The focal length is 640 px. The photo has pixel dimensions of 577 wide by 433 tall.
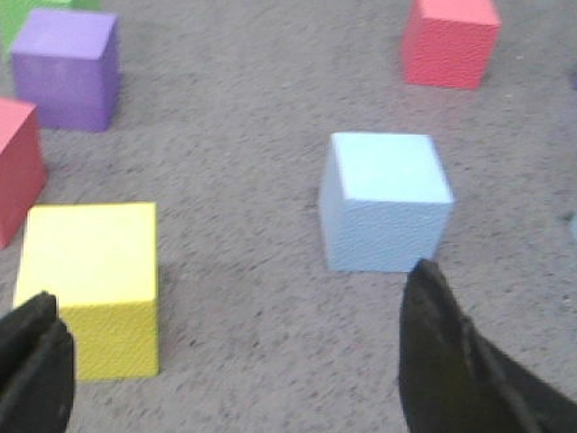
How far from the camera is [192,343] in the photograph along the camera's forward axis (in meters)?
0.336

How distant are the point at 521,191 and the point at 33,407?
1.373ft

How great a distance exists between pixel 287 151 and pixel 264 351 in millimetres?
171

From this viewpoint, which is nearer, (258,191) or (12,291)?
(12,291)

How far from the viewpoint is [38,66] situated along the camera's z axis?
0.413m

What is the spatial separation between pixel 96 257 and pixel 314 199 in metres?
0.175

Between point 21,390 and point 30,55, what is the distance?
369 mm

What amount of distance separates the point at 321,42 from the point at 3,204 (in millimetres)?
333

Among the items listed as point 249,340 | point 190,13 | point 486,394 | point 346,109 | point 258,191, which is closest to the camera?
point 486,394

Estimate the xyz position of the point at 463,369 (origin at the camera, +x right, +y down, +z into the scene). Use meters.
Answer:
(0.025, 0.022, 0.094)

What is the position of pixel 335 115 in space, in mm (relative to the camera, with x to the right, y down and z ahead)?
(37, -78, 500)

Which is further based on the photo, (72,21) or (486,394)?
(72,21)

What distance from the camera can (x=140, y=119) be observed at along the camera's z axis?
18.49 inches

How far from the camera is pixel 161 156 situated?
44.2 cm

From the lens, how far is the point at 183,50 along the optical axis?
1.792 feet

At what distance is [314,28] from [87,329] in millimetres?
404

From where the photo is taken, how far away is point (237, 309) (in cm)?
35.5

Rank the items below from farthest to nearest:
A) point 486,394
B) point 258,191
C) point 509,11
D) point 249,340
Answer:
point 509,11, point 258,191, point 249,340, point 486,394

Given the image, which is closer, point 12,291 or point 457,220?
point 12,291

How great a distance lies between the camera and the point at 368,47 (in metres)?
0.583

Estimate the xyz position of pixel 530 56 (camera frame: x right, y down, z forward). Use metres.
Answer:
(0.220, -0.146, 0.600)

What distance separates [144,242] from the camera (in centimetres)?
30.2

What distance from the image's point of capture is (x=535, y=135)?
51.0 cm
